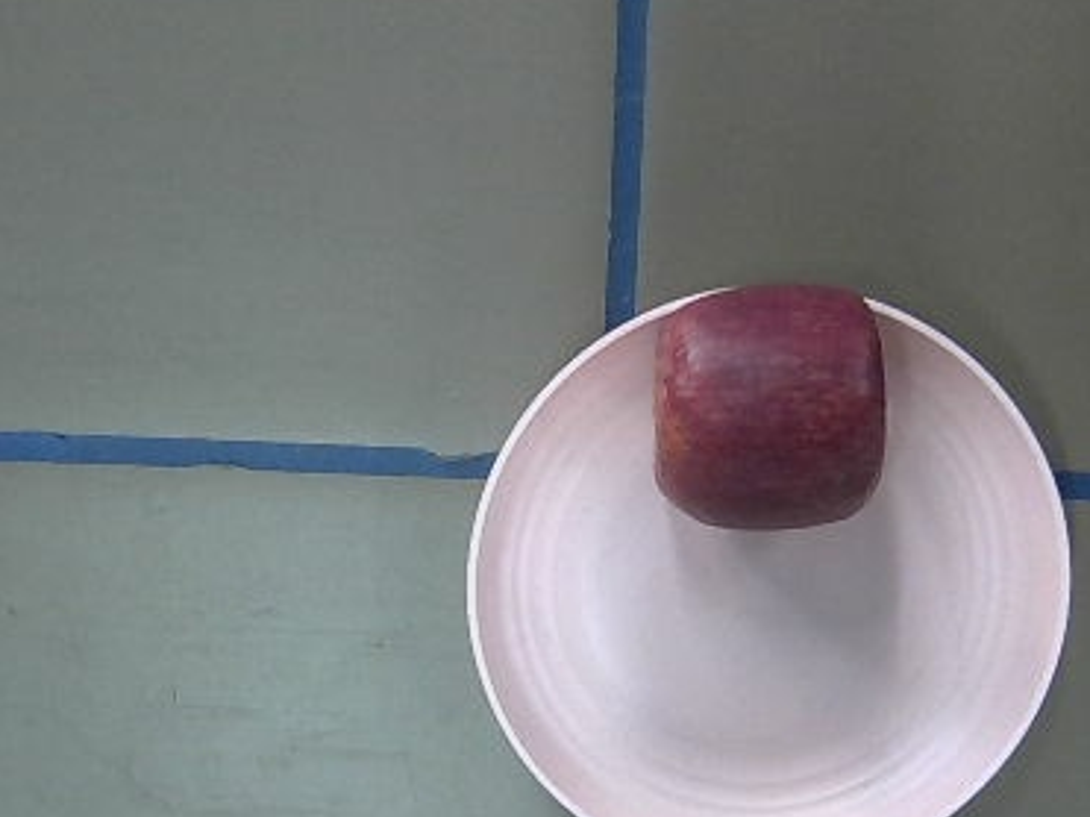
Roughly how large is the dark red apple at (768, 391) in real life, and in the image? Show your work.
Real size ≈ 6.9 cm
Edges: (768, 286), (768, 527)
Size in pixels = 527 − 286 = 241 px
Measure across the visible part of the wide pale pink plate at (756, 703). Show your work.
Real size ≈ 19.5 cm
Edges: (468, 580), (1067, 599)
Size in pixels = √((1067 − 468)² + (599 − 580)²) = 599 px
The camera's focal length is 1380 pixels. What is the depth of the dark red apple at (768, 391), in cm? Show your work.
Distance = focal length × real size / size in pixels = 1380 × 6.9 / 241 = 39.5 cm
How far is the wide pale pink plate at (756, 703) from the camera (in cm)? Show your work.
Distance = focal length × real size / size in pixels = 1380 × 19.5 / 599 = 44.9 cm
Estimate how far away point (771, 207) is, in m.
0.453
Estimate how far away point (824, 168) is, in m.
0.450
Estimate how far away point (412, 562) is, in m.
0.476
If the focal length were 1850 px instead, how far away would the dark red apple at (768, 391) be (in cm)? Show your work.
Distance = focal length × real size / size in pixels = 1850 × 6.9 / 241 = 53.0 cm
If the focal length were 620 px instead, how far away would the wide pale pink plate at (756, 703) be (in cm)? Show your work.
Distance = focal length × real size / size in pixels = 620 × 19.5 / 599 = 20.2 cm
